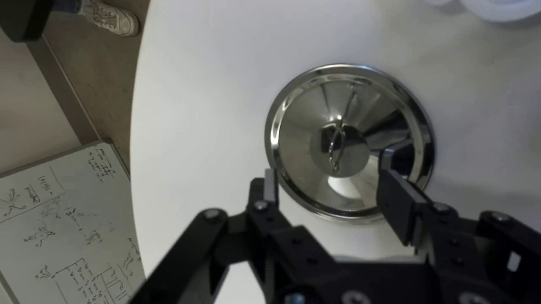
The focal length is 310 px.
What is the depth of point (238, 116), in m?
0.216
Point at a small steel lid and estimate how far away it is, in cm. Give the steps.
Position in the image: (348, 128)
Endpoints: (300, 74), (377, 183)
Size in the image = √((377 − 300)² + (183 − 74)²) = 133 px
Physical size ≈ 7.6 cm
Depth = focal length × physical size / size in the image = 310 × 7.6 / 133 = 17.7 cm
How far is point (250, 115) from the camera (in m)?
0.211
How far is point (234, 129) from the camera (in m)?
0.221
